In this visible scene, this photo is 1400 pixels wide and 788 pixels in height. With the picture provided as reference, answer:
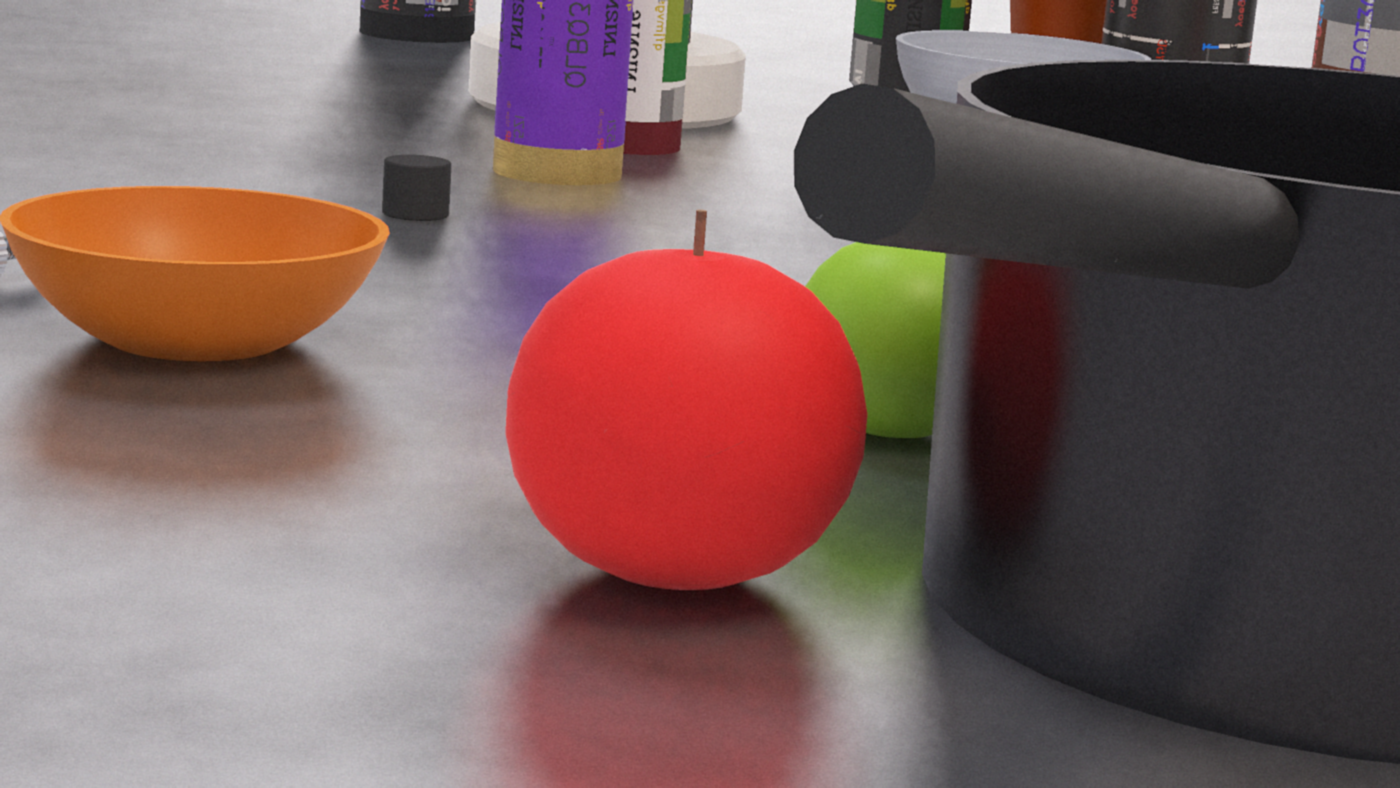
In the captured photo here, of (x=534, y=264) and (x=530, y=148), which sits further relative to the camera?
(x=530, y=148)

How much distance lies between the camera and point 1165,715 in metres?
0.526

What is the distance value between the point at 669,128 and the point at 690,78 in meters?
0.075

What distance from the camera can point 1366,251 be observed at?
1.595ft

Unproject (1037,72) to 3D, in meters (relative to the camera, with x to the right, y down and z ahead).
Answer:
(0.084, -0.080, 0.635)

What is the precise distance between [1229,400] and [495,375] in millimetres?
300

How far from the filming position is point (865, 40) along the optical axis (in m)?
1.376

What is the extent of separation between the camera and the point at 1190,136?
2.194ft

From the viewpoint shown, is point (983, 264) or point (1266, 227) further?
point (983, 264)

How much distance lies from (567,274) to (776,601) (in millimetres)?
336

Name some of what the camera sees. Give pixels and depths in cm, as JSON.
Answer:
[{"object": "bowl", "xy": [193, 292], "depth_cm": 71.2}]

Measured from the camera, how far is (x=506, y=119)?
106.7 cm

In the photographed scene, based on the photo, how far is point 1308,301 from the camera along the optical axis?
492 millimetres

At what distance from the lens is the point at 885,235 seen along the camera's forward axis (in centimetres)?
34.7

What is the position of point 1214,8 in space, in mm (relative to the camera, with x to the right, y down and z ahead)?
(257, -193, 1273)

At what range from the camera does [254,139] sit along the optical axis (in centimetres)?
111.5

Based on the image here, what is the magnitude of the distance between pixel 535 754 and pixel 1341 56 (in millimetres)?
546

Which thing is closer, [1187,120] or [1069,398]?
[1069,398]
